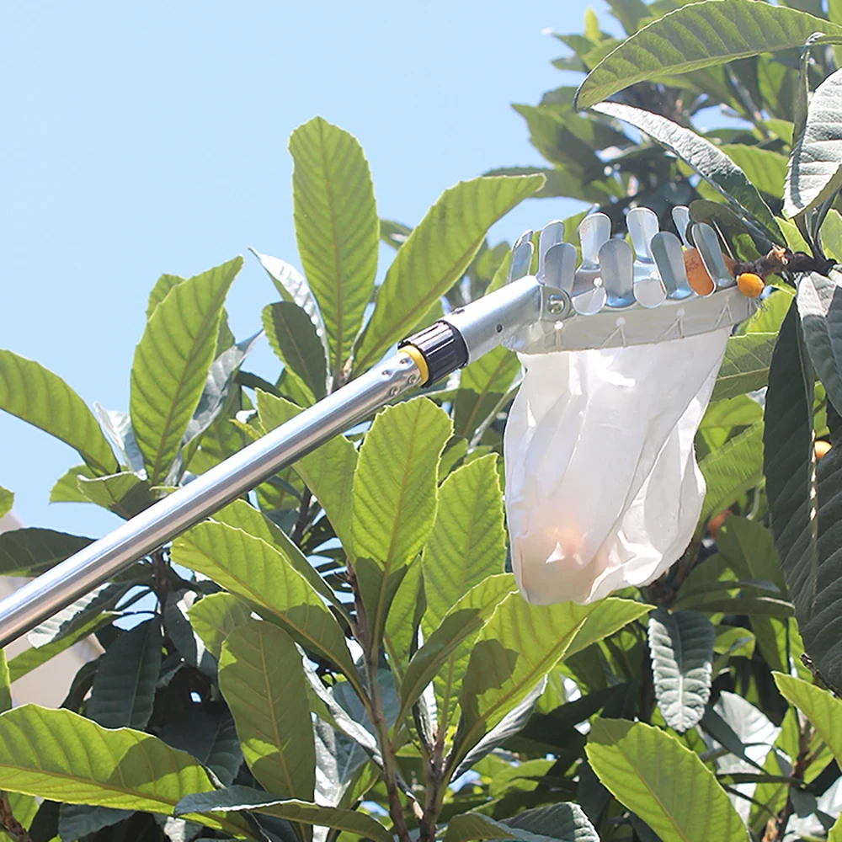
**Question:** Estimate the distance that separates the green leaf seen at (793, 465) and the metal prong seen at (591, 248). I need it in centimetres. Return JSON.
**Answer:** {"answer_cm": 18.8}

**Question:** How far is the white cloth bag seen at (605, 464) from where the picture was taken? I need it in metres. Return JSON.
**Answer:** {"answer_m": 1.113}

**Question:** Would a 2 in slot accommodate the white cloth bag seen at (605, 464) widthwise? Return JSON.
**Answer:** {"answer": false}

